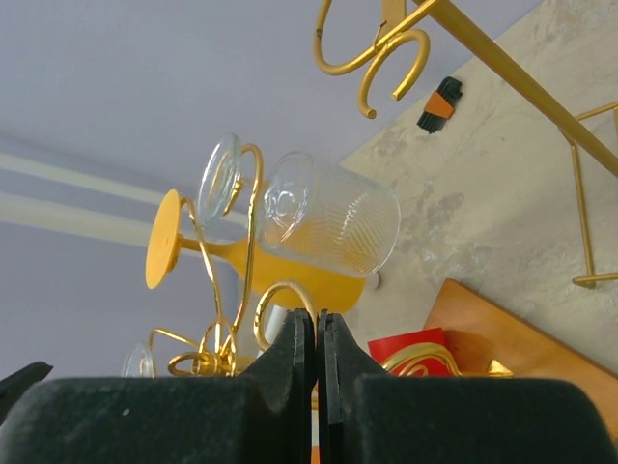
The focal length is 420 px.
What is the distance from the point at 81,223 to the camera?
1.295 feet

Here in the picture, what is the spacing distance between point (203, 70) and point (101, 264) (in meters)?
0.474

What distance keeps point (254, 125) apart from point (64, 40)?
0.873 ft

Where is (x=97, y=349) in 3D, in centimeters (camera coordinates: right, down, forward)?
(-39.0, 21.7, 77.8)

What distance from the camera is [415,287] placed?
0.543m

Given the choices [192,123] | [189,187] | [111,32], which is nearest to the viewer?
[111,32]

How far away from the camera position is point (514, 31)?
19.91 inches

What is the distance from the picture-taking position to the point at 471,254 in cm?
48.4

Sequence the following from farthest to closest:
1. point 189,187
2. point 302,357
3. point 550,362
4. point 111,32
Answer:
point 189,187 → point 111,32 → point 550,362 → point 302,357

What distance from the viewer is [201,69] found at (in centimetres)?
56.6

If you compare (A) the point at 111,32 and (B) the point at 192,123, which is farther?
(B) the point at 192,123

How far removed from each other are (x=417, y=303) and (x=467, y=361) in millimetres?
109

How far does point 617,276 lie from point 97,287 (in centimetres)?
82.5

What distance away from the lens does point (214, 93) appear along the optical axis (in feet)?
1.977

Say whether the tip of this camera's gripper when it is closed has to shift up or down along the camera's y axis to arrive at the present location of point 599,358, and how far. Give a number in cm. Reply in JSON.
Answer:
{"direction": "down", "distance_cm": 8.3}

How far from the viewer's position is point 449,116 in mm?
557

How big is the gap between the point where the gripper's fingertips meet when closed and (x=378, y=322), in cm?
45.6

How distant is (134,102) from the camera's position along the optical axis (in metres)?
0.617

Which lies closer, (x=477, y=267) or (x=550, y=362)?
(x=550, y=362)

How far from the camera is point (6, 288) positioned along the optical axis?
0.732 m

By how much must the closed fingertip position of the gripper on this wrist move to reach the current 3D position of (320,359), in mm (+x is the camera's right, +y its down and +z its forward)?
(0, 2, -49)

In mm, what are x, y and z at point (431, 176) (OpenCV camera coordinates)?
(165, -75, 563)

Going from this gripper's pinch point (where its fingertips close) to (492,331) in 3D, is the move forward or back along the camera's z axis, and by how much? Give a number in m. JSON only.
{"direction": "forward", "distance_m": 0.275}

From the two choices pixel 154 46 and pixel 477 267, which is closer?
pixel 477 267

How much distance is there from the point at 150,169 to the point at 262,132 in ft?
0.739

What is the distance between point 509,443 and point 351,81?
60.6 cm

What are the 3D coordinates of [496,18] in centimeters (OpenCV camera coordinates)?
(23.0, -26.1, 50.5)
